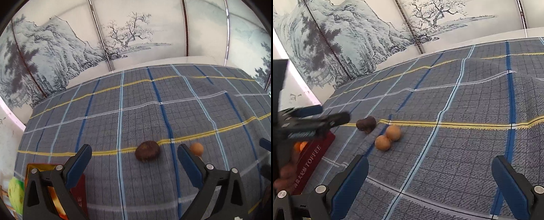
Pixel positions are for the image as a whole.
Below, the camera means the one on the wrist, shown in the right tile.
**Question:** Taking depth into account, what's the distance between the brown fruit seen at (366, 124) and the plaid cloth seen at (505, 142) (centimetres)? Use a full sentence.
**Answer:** Going straight from the brown fruit seen at (366, 124) to the plaid cloth seen at (505, 142) covers 23.5 cm.

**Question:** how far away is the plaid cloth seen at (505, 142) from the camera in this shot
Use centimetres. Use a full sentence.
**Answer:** Seen from the camera, the plaid cloth seen at (505, 142) lies at a depth of 14.5 cm.

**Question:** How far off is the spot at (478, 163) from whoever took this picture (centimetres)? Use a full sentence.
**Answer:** The camera depth at the spot at (478, 163) is 14.5 cm.

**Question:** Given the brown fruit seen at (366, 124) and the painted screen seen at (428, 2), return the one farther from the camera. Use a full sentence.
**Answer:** Of the pair the brown fruit seen at (366, 124) and the painted screen seen at (428, 2), the one farther out is the painted screen.

